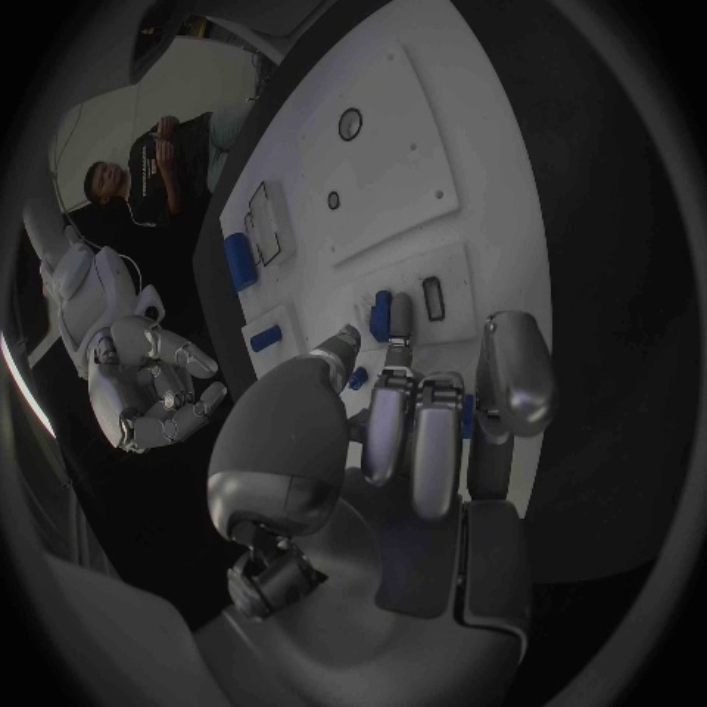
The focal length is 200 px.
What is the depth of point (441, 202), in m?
0.102
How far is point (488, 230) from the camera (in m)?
0.098
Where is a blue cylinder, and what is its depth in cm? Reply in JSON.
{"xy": [239, 257], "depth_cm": 21.9}
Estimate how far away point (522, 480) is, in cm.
12.6
